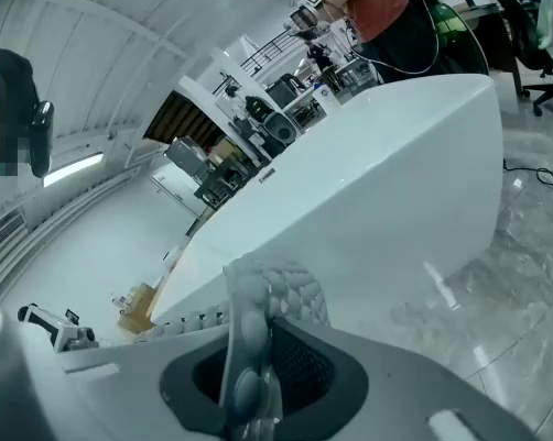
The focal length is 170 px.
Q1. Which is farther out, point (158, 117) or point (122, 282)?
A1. I think point (158, 117).

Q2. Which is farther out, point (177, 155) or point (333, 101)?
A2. I think point (177, 155).

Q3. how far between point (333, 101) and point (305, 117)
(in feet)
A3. 8.7 ft

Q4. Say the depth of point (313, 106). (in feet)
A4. That's 9.5 ft.

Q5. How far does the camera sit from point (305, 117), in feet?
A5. I'd estimate 9.8 ft.

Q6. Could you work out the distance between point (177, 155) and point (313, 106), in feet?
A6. 9.5 ft or so.

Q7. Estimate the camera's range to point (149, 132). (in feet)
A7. Looks like 10.0 ft.

